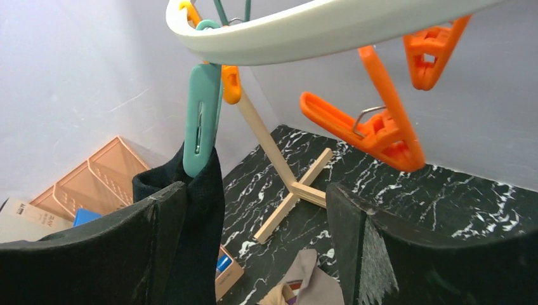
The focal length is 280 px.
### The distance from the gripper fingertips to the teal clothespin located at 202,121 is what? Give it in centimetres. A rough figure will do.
Approx. 4 centimetres.

